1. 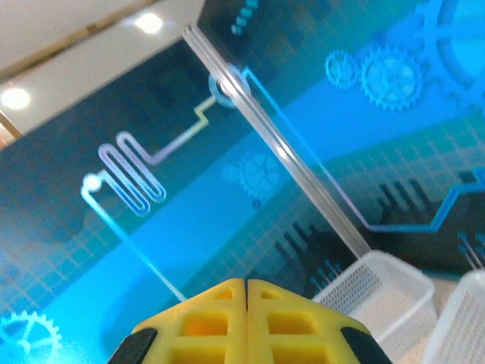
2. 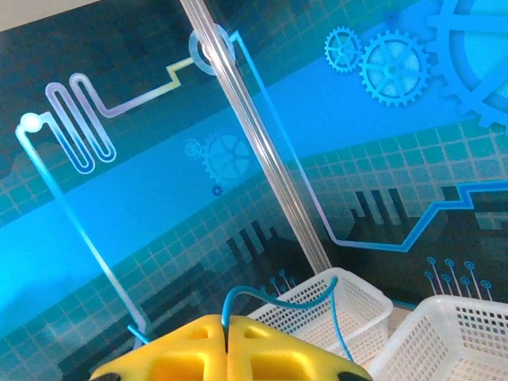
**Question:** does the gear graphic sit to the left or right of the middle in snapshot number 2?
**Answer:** Right.

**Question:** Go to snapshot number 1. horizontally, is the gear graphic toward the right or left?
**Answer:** Right.

